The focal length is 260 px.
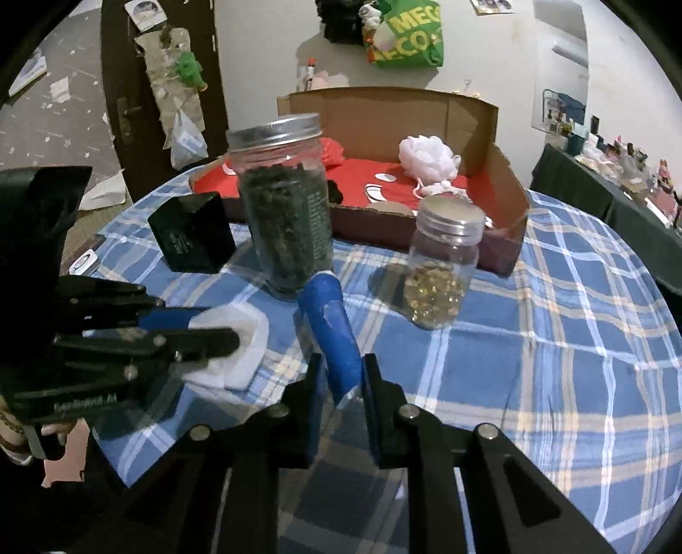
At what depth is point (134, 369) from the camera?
81 mm

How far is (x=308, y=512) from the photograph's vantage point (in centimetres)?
9.4

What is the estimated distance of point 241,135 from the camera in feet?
0.362

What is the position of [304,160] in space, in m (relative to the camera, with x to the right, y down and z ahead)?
(-0.020, -0.074, 0.129)

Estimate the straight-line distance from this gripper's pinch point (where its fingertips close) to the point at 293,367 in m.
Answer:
0.040

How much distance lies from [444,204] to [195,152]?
1.392 meters

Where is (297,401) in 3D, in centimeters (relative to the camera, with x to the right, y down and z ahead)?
(-1.5, 3.7, 8.5)

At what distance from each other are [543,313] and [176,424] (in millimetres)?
279

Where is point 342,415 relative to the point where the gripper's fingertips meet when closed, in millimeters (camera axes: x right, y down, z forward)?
(-1, 29, 2)

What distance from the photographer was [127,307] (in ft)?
0.397

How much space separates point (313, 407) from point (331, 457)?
0.055 m

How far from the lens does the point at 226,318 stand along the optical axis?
0.152 metres

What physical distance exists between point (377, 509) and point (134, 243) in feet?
1.371

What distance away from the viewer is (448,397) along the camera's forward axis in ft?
0.437

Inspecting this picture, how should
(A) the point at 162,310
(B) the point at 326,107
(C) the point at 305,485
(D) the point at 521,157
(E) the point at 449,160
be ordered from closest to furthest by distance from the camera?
(C) the point at 305,485 < (A) the point at 162,310 < (E) the point at 449,160 < (B) the point at 326,107 < (D) the point at 521,157

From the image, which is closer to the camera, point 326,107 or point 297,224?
point 297,224

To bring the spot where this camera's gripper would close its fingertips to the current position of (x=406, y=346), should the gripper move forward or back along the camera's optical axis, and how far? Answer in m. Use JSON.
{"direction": "forward", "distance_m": 0.032}

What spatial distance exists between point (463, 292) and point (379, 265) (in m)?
0.080

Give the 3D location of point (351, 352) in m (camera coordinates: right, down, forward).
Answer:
(0.005, 0.026, 0.120)

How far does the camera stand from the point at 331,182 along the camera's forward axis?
267 millimetres

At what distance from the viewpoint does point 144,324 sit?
12.1cm

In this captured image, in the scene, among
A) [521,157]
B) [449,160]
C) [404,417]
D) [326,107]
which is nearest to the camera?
[404,417]

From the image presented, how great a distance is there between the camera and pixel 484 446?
0.193 feet

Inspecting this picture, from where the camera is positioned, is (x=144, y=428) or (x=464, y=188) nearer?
(x=144, y=428)

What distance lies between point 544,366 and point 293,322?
18.0cm

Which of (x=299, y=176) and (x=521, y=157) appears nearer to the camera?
(x=299, y=176)

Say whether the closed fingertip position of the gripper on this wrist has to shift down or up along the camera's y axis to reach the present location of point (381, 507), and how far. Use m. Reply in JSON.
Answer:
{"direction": "down", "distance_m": 0.065}
